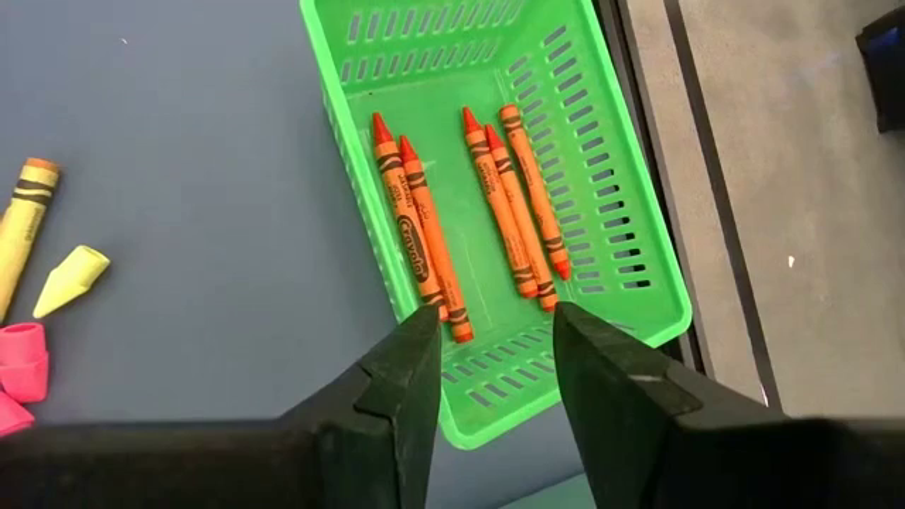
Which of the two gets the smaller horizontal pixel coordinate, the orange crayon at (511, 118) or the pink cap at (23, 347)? the pink cap
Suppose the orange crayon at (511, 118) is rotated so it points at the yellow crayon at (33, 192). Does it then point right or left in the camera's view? left
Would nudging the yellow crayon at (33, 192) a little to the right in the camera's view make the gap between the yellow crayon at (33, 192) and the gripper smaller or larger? smaller
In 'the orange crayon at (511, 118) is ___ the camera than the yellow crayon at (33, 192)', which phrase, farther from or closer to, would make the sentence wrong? closer to
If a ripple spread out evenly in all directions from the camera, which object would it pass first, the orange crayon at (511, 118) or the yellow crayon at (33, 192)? the yellow crayon
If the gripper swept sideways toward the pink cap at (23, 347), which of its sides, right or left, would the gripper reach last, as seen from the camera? left
